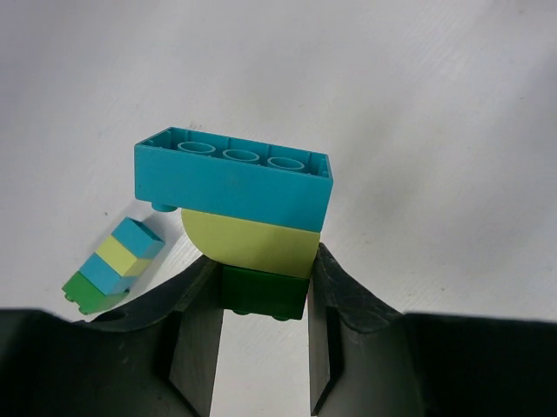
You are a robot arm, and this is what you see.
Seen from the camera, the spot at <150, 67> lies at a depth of 29.8 cm.
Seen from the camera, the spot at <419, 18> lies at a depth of 25.7 cm.
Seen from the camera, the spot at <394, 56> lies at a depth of 26.1 cm.
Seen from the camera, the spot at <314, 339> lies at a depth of 10.9 cm.
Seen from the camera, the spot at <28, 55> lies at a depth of 31.9 cm.
